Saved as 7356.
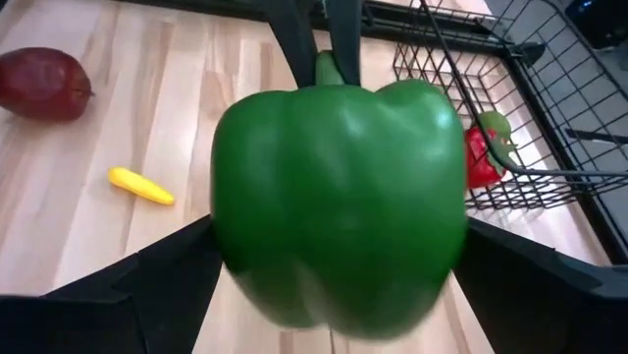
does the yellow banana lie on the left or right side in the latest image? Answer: Left.
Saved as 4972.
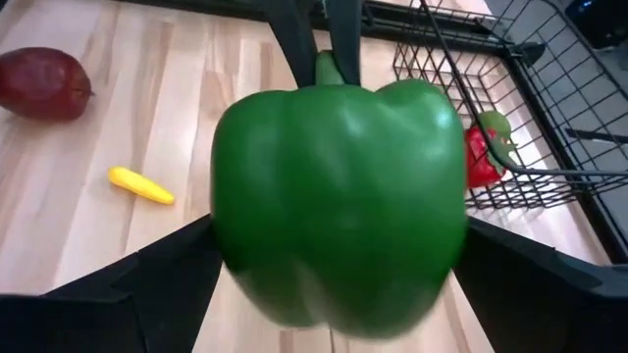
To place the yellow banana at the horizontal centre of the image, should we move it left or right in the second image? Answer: Right.
